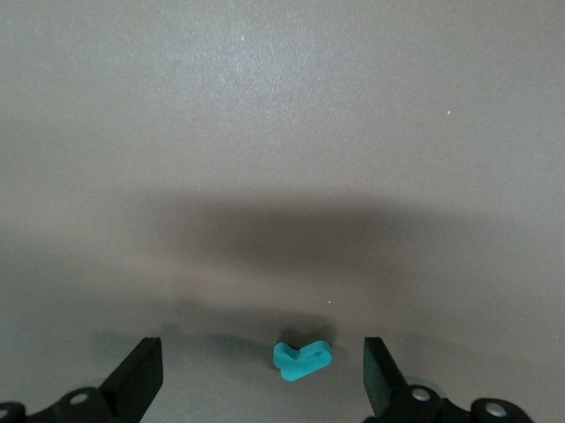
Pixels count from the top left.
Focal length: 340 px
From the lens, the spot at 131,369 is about 0.122 meters away.
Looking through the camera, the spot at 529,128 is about 0.146 meters away.
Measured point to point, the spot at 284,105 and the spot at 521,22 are 0.101 meters apart.
